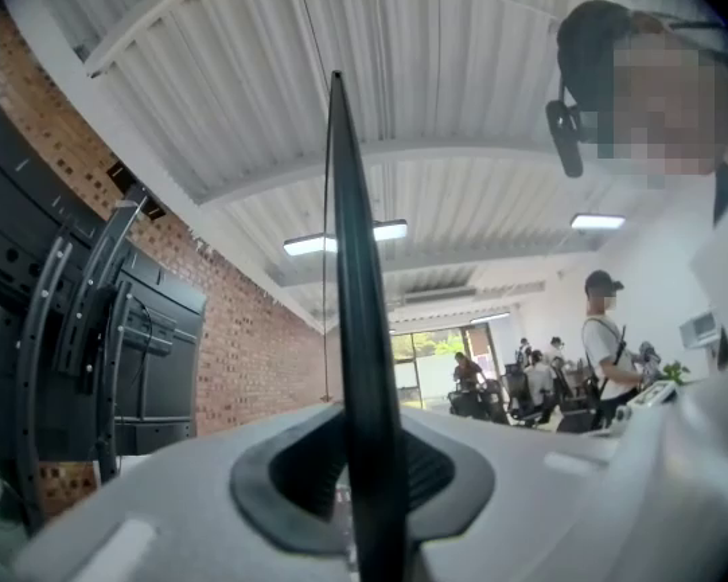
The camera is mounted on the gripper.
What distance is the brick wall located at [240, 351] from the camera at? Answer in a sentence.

Looking through the camera, the brick wall located at [240, 351] is about 1.69 m away.

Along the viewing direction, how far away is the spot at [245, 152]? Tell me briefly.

The camera depth at the spot at [245, 152] is 1.17 m.

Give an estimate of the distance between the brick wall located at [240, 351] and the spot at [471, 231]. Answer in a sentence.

The spot at [471, 231] lies at a distance from the brick wall located at [240, 351] of about 2.85 m.

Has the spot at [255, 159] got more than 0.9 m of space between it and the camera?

Yes.

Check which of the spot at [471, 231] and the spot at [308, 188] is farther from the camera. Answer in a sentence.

Of the pair the spot at [471, 231] and the spot at [308, 188], the one farther out is the spot at [471, 231].

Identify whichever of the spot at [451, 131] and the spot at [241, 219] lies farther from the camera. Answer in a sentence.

Between the spot at [451, 131] and the spot at [241, 219], the one lying at greater depth is the spot at [241, 219].

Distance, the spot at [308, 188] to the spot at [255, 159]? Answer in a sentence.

A string stretched from the spot at [308, 188] to the spot at [255, 159] would measure 0.49 m.

